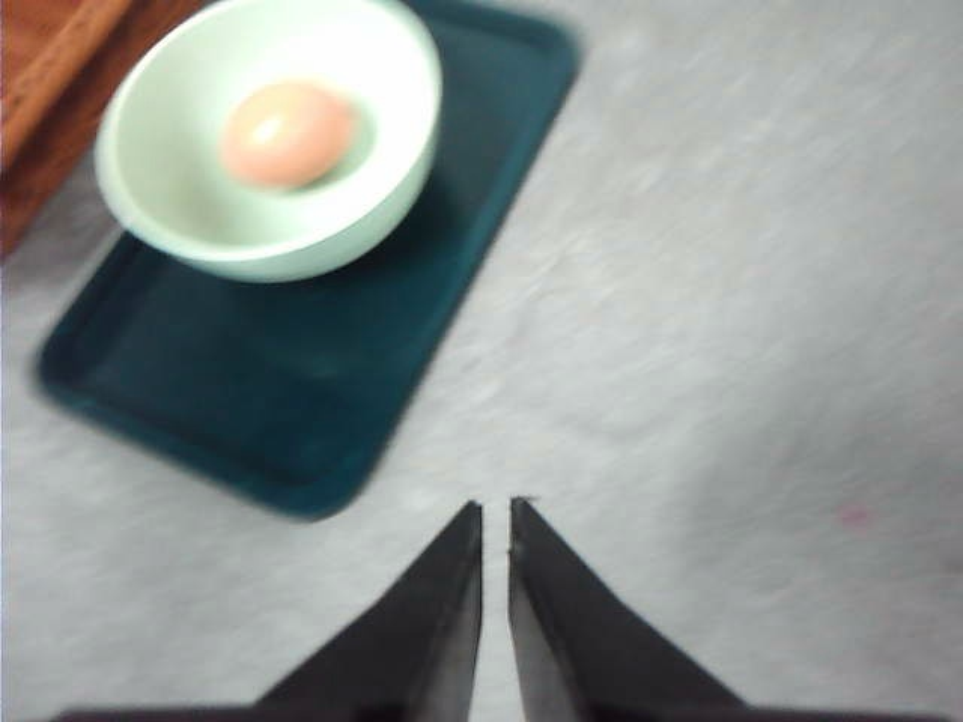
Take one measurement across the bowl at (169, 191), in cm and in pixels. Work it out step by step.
Physical size ≈ 12.7 cm
Opposite edges: (97, 140), (434, 140)
Size in the image = 434 - 97 = 337 px
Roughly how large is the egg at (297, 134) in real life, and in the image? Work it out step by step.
Physical size ≈ 5.8 cm
Opposite edges: (221, 134), (351, 134)
Size in the image = 351 - 221 = 130 px
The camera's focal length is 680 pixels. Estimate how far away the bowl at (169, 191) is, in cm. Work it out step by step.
Distance from the camera = focal length · physical size / size in the image = 680 · 12.7 / 337 = 25.6 cm
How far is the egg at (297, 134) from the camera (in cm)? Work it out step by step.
Distance from the camera = focal length · physical size / size in the image = 680 · 5.8 / 130 = 30.3 cm
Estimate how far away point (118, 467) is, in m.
0.287
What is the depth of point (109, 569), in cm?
27.1
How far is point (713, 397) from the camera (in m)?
0.276
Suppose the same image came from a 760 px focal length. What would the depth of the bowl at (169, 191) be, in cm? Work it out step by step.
Distance from the camera = focal length · physical size / size in the image = 760 · 12.7 / 337 = 28.6 cm
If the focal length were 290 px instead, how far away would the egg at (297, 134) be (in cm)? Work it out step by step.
Distance from the camera = focal length · physical size / size in the image = 290 · 5.8 / 130 = 12.9 cm
